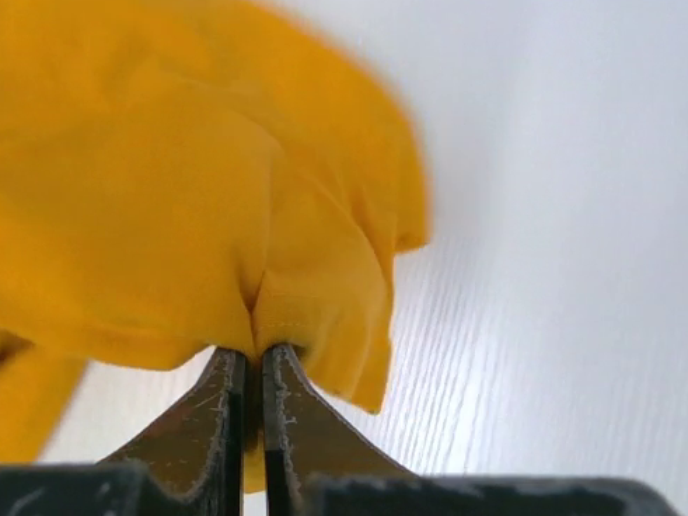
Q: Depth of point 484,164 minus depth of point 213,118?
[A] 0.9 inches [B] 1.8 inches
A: [B] 1.8 inches
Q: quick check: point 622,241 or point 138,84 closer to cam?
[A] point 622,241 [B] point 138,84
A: [B] point 138,84
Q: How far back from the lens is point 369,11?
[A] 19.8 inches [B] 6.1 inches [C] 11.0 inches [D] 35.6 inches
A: [C] 11.0 inches
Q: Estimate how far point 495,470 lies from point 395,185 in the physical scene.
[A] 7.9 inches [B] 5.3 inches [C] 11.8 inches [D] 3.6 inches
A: [B] 5.3 inches
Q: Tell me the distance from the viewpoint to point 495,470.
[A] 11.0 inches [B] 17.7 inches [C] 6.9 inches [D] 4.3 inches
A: [A] 11.0 inches
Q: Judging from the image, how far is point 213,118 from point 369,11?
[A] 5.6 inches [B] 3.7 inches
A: [B] 3.7 inches
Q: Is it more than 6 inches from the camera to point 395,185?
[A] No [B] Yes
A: [B] Yes
